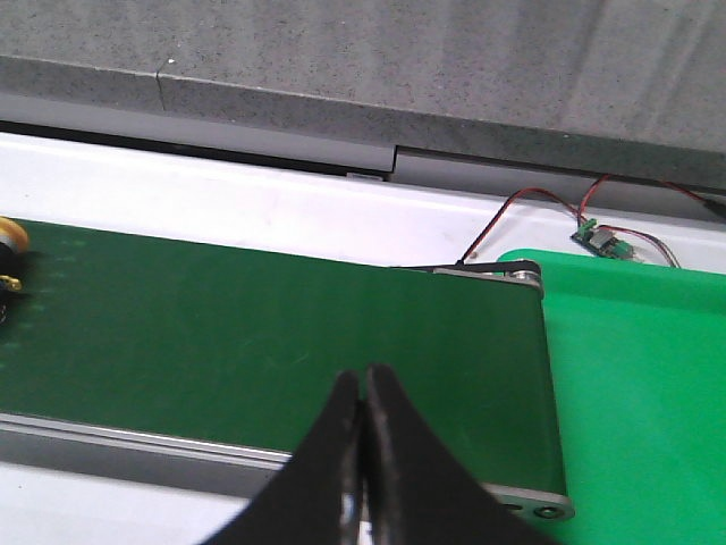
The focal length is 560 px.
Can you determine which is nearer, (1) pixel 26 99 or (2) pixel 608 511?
(2) pixel 608 511

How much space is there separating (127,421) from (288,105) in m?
0.314

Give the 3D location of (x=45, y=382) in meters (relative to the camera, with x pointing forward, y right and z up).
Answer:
(0.319, -0.177, -0.069)

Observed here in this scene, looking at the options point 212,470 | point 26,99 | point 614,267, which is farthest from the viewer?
point 26,99

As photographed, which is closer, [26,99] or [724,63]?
[26,99]

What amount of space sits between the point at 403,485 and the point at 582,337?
1.370 ft

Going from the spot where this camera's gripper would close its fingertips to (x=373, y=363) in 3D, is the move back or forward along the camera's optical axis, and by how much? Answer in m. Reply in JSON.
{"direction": "forward", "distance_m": 0.228}

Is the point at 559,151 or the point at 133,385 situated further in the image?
the point at 559,151

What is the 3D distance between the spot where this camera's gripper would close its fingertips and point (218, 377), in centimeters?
23.3

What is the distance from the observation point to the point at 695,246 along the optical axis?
21.26 inches

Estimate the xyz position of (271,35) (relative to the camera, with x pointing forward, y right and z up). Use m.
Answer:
(0.581, -0.091, 0.231)

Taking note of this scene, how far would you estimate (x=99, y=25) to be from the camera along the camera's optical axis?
22.30 inches

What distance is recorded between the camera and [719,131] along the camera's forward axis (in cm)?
51.7

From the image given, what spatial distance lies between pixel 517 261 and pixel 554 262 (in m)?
0.072

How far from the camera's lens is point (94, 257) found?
384 mm

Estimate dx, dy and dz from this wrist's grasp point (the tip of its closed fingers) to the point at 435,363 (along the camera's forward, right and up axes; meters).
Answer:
(0.231, 0.044, -0.033)

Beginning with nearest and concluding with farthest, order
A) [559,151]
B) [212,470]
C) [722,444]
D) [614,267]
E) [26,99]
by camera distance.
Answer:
[212,470] < [722,444] < [614,267] < [559,151] < [26,99]

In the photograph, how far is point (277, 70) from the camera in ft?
1.745

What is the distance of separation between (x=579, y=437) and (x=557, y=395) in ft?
0.109

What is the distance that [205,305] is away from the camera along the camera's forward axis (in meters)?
0.364

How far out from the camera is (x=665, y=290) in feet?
1.541

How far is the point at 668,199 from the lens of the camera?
1.834ft

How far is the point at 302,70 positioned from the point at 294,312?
27.4 centimetres

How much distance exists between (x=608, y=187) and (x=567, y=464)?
0.296m

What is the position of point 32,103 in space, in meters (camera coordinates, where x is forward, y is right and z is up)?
(0.560, -0.325, 0.154)

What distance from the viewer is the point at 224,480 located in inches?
12.92

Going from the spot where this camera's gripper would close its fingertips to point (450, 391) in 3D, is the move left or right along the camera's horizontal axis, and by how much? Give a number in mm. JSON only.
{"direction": "right", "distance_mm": 52}
